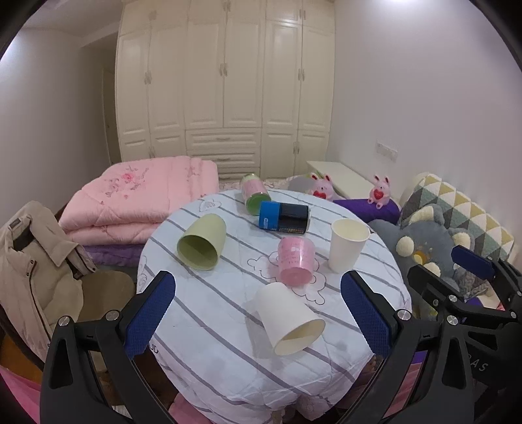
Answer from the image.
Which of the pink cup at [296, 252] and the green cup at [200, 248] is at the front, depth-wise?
pink cup
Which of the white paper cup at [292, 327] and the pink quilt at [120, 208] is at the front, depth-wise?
white paper cup
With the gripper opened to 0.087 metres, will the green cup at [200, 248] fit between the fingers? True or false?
true
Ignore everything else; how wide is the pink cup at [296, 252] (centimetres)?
5.8
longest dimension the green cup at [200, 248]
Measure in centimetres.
11.2
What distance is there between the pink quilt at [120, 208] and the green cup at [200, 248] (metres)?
0.677
